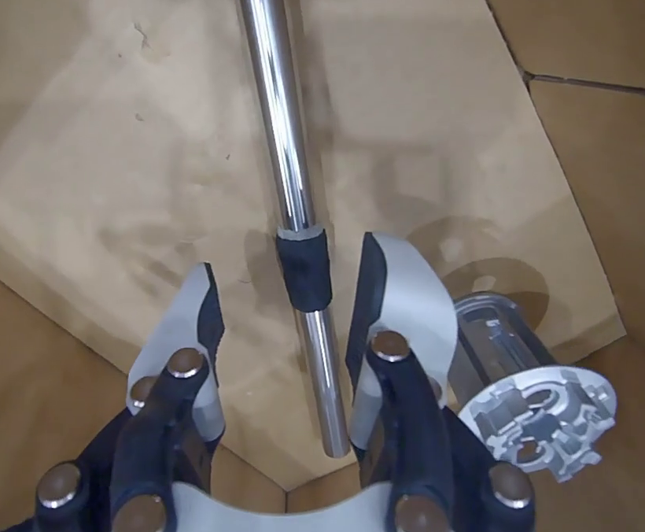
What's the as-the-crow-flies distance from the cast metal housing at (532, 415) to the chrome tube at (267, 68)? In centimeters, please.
~15 centimeters
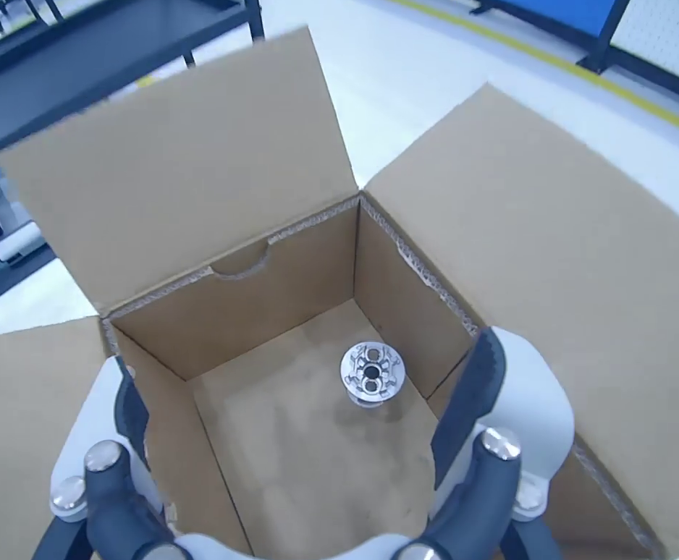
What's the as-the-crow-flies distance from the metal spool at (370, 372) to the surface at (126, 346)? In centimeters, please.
~21 centimeters
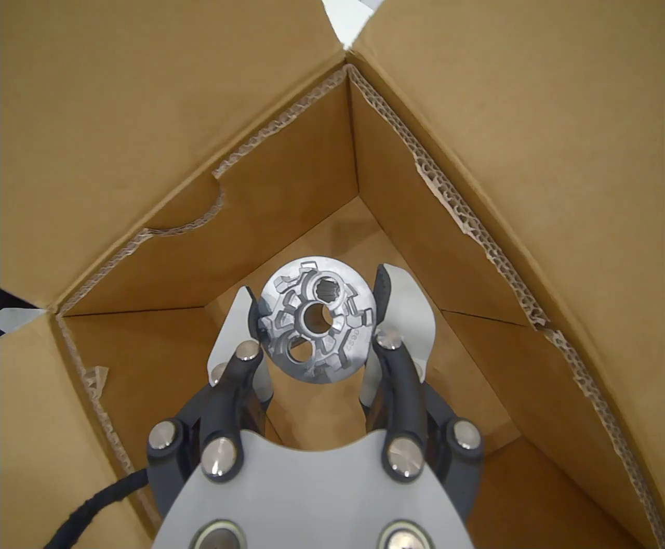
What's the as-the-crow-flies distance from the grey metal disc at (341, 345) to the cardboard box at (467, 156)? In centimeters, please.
~10 centimeters
